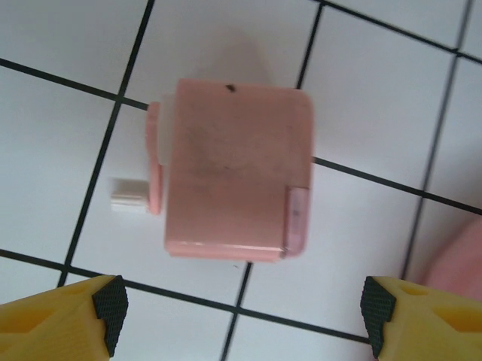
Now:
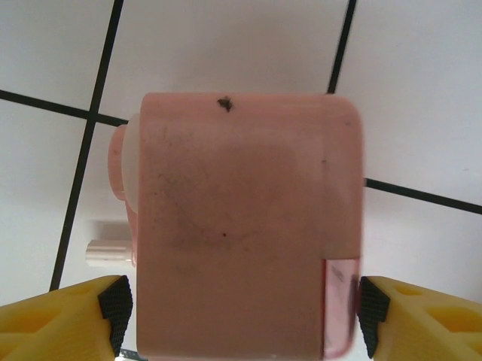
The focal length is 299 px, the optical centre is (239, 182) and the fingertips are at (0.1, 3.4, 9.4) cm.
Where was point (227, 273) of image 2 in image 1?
[226, 191]
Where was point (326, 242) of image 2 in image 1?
[289, 176]
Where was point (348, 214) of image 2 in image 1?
[302, 159]
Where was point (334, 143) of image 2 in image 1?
[296, 116]
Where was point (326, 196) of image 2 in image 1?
[290, 148]
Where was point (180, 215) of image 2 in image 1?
[199, 153]
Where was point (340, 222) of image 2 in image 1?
[298, 164]
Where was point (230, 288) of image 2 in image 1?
[227, 200]
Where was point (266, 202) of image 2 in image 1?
[253, 149]
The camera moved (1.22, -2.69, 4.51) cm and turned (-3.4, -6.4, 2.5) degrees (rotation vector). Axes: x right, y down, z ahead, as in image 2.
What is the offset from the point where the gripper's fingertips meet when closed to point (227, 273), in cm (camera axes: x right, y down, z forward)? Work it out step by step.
Same point in image 1: (226, 191)
Lens distortion: small
Corrected for the turn = (226, 191) rotated by (3.4, 6.4, -2.5) degrees = (259, 173)
Parallax in y = 173 − 273 = -100 px
Pixels from centre = 173 − 182 = -9 px
Depth = (focal length × move down − pixels from centre × move ahead) / parallax = (299 × (-2.69) − (-9) × 4.51) / (-100) = (-804.31 − (-40.59)) / (-100) = -763.72 / (-100) = 7.6 cm
Right of the camera = (x − centre x) × depth / focal length = (227 − 239) × 7.6 / 299 = -0.3 cm
Down from the camera = (y − centre y) × depth / focal length = (273 − 182) × 7.6 / 299 = 2.3 cm
From the fingertips = (right, down, depth) − fingertips = (-0.3, 2.3, 7.6) − (0.1, 3.4, 9.4) = (-0.4, -1.1, -1.8) cm
Is that point where the fingertips would close? maybe
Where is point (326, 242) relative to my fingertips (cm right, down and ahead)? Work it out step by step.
Same point in image 1: (289, 176)
Lens distortion: small
Corrected for the turn = (289, 176) rotated by (3.4, 6.4, -2.5) degrees = (324, 155)
Parallax in y = 155 − 242 = -87 px
Pixels from centre = 155 − 182 = -27 px
Depth = (focal length × move down − pixels from centre × move ahead) / parallax = (299 × (-2.69) − (-27) × 4.51) / (-87) = (-804.31 − (-121.77)) / (-87) = -682.54 / (-87) = 7.8 cm
Right of the camera = (x − centre x) × depth / focal length = (326 − 239) × 7.8 / 299 = 2.3 cm
Down from the camera = (y − centre y) × depth / focal length = (242 − 182) × 7.8 / 299 = 1.6 cm
From the fingertips = (right, down, depth) − fingertips = (2.3, 1.6, 7.8) − (0.1, 3.4, 9.4) = (2.2, -1.8, -1.6) cm
Is that point where the fingertips would close? no
